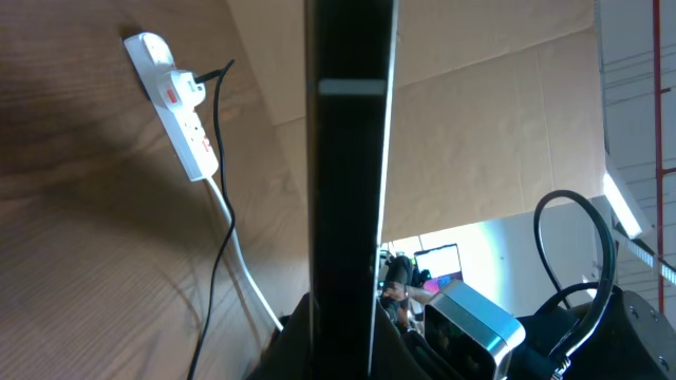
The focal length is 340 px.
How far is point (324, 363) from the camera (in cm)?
6.6
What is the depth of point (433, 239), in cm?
299.4
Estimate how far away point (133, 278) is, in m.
0.36
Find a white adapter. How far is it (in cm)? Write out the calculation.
Pixel: (176, 94)
Edge pixels: (158, 113), (204, 90)
Span in pixels = sqrt((204 - 158)^2 + (113 - 90)^2) = 51 px
True span ≈ 7.0 cm
Depth = focal length * true span / span in pixels = 340 * 7.0 / 51 = 46.7 cm
